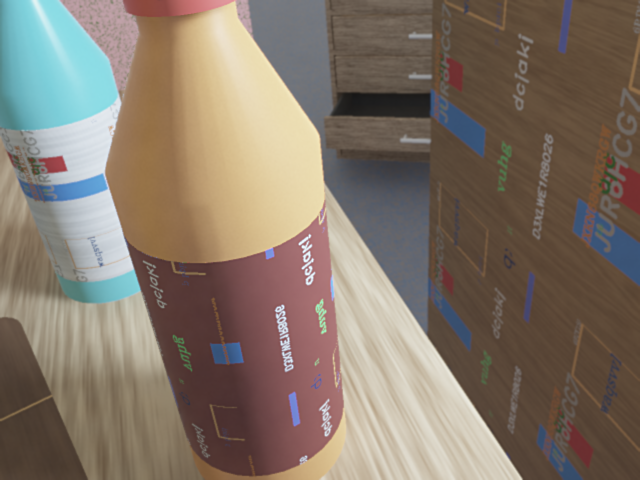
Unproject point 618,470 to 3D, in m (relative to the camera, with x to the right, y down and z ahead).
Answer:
(0.262, 0.202, 0.550)

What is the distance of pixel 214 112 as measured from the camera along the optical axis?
15.7 centimetres

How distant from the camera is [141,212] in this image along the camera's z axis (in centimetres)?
16.5

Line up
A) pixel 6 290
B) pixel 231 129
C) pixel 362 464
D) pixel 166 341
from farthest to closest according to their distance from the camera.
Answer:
pixel 6 290 > pixel 362 464 > pixel 166 341 > pixel 231 129

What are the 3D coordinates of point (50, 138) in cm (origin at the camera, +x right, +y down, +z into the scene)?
(-12.2, -4.6, 28.2)

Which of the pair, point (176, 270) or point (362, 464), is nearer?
point (176, 270)

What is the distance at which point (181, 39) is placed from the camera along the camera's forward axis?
15.4cm

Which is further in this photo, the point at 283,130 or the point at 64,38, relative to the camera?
the point at 64,38

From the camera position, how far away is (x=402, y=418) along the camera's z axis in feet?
0.84

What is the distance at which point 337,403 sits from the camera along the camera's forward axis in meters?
0.23

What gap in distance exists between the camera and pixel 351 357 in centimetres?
28.7

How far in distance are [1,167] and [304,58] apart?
2.56 metres

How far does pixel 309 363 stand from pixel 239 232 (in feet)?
0.20

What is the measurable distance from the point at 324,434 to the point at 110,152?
12.4 cm

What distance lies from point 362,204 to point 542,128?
125.5 cm

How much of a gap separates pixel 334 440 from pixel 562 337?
16.39 inches

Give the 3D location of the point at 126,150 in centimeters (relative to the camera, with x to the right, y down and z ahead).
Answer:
(-5.1, -2.4, 16.5)

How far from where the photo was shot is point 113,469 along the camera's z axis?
9.74 inches

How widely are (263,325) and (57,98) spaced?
0.523 ft

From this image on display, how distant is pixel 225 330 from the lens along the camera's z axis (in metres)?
0.18

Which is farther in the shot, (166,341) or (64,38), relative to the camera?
(64,38)

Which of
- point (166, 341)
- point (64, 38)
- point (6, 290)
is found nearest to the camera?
point (166, 341)

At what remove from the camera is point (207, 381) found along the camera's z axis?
0.646 feet
